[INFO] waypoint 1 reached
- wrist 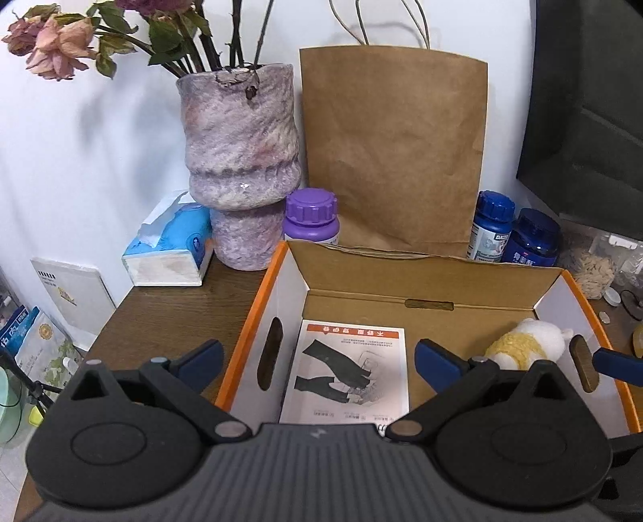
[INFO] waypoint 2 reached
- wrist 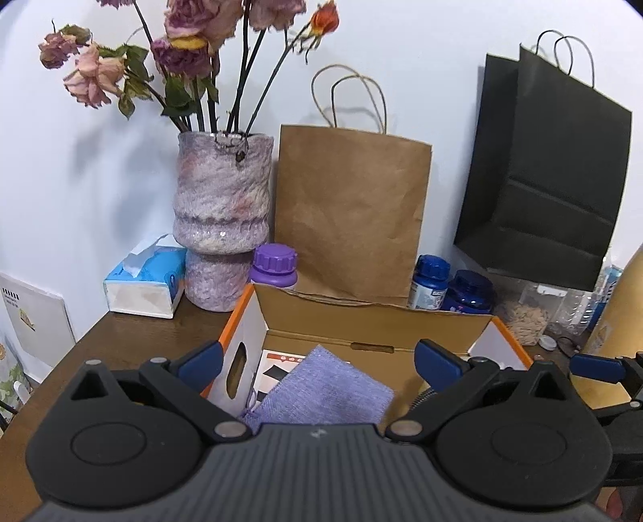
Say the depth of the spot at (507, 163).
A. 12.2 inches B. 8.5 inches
A
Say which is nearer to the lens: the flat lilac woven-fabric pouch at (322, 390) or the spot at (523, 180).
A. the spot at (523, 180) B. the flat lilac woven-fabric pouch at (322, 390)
B
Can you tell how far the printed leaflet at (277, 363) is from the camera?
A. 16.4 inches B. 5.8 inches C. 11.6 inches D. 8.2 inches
C
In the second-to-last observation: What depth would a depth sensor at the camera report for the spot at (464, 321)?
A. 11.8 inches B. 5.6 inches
A
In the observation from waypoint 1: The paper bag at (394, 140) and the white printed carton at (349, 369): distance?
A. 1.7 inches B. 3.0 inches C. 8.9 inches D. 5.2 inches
C
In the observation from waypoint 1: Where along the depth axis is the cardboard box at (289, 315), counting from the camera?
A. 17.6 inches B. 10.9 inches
B
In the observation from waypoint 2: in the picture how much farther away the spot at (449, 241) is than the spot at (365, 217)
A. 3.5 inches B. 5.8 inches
A
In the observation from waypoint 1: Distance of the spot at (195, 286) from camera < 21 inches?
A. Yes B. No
A
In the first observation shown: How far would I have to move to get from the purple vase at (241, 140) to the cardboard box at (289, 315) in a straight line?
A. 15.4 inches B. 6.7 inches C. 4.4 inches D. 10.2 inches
B
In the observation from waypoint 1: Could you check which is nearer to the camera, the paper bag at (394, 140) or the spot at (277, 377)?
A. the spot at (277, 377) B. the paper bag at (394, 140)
A
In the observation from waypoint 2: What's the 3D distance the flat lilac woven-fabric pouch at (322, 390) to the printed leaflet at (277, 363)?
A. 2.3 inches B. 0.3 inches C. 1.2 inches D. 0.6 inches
A
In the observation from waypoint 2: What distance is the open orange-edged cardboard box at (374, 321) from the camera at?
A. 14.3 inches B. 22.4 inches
A
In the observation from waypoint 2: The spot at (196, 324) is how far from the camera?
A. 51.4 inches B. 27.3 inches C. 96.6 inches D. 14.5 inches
D
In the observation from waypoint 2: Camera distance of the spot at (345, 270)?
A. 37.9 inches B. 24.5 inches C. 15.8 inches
C
